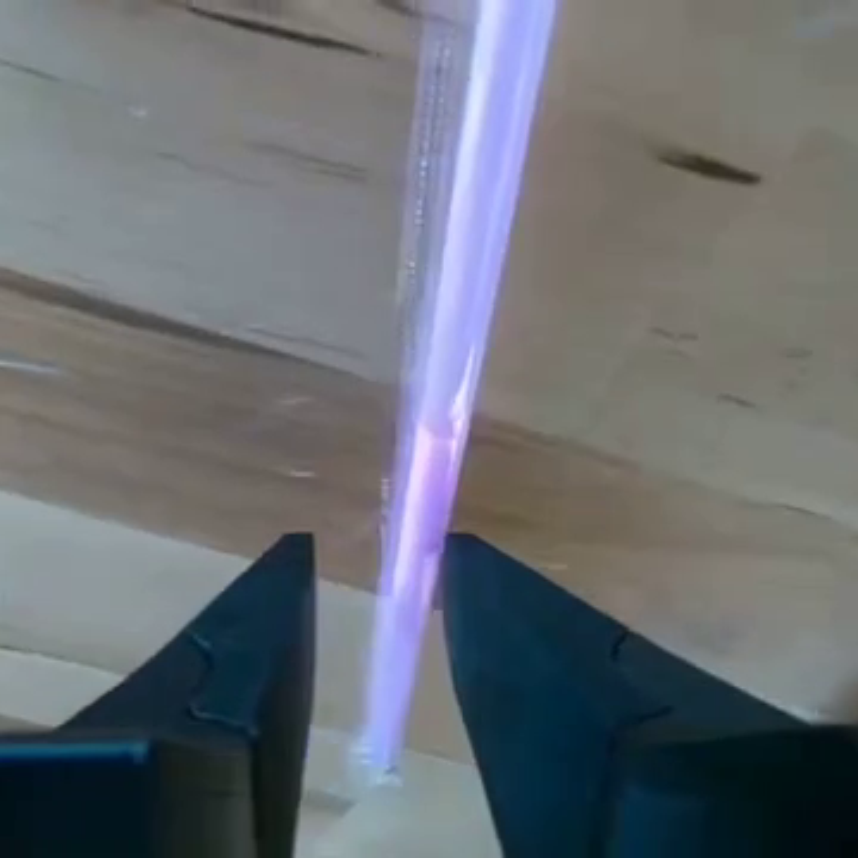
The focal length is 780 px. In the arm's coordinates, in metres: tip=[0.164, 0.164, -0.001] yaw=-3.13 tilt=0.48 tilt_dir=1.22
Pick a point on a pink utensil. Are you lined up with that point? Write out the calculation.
Pink utensil: pixel (432, 406)
Where the gripper would land: (397, 503)
Error right in the image ~ 0.002 m
Error up in the image ~ 0.020 m
Image right, in the arm's axes = (cos(yaw), sin(yaw)) = (cos(-3.13), sin(-3.13)) = (-1.000, -0.012)
Image up, in the arm's axes = (-sin(yaw), cos(yaw)) = (0.012, -1.000)
Move = error right * image right + error up * image up = 0.002 * (-1.000, -0.012) + 0.020 * (0.012, -1.000) = (-0.002, -0.020) m
Target = tip + move = (0.164, 0.164) + (-0.002, -0.020) = (0.162, 0.144) m
Distance to move = sqrt((-0.002)**2 + (-0.020)**2) = 0.02010 m
Lined up (within 0.02 m)? 0.02010 >= 0.02, so no
